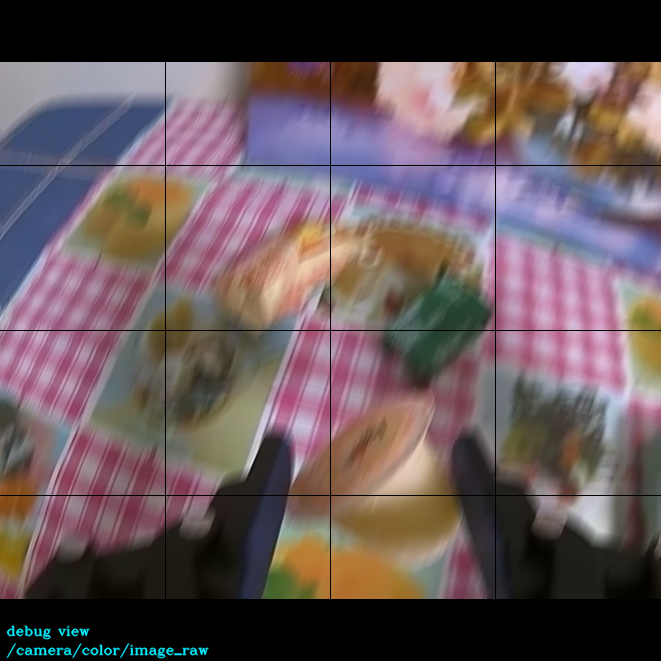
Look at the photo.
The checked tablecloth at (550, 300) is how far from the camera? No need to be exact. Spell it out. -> Thirty centimetres
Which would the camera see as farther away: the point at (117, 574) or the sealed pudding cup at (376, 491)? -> The sealed pudding cup at (376, 491)
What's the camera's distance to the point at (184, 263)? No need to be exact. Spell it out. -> Thirty-two centimetres
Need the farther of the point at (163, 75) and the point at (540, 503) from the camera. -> The point at (163, 75)
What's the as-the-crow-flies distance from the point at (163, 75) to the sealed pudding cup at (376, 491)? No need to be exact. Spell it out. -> Fifty-four centimetres
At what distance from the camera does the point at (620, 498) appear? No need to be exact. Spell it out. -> Twenty-two centimetres
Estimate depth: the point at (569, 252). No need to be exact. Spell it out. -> Thirty-three centimetres
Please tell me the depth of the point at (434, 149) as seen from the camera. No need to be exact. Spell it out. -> Thirty-two centimetres
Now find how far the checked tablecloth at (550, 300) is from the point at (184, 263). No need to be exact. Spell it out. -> Twenty-nine centimetres
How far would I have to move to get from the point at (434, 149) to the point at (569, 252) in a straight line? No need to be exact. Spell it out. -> Fifteen centimetres
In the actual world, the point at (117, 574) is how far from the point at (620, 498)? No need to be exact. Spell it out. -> Twenty-nine centimetres
